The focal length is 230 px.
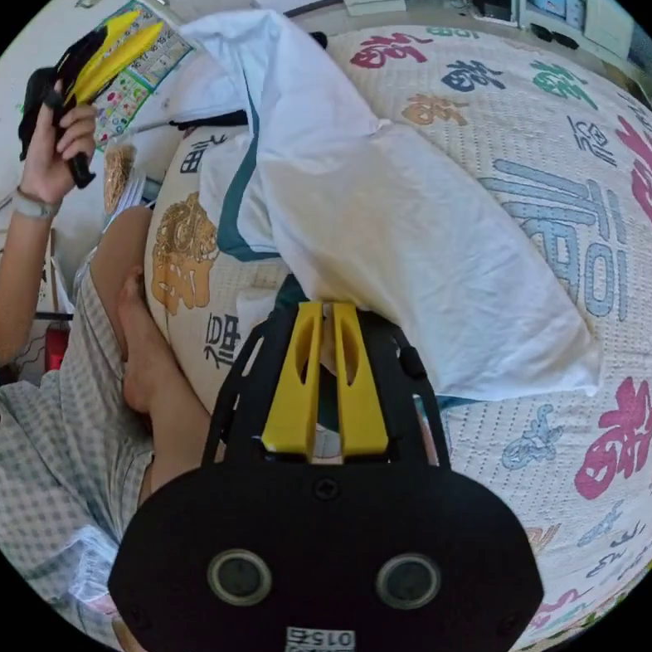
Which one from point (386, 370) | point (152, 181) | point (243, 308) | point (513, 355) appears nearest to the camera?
point (386, 370)

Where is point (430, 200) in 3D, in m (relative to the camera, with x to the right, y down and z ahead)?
(0.074, -0.088, 0.139)

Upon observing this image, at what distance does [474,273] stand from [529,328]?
0.05m

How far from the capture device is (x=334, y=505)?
0.04m

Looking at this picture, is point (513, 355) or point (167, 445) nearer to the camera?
point (513, 355)

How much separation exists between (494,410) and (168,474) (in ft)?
1.02

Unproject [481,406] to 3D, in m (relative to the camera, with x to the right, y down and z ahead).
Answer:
(0.109, 0.058, 0.138)

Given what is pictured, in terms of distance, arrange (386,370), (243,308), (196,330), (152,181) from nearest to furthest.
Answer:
(386,370) < (243,308) < (196,330) < (152,181)

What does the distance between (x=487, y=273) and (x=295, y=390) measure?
0.456 feet

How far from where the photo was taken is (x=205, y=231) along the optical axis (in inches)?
10.15

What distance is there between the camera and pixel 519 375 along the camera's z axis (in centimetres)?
12.1

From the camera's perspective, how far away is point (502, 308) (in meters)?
0.12

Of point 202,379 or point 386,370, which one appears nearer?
point 386,370

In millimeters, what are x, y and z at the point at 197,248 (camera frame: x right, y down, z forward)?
(-165, -97, 262)

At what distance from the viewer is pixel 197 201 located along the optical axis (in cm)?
26.9

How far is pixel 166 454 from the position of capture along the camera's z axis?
20.9 centimetres

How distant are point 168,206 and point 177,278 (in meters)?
0.13

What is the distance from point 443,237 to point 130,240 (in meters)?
0.45

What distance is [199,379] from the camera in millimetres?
255

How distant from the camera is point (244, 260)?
0.22m

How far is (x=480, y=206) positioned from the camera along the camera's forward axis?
126 millimetres

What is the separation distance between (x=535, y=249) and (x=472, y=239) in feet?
0.17

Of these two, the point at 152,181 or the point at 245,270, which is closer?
the point at 245,270
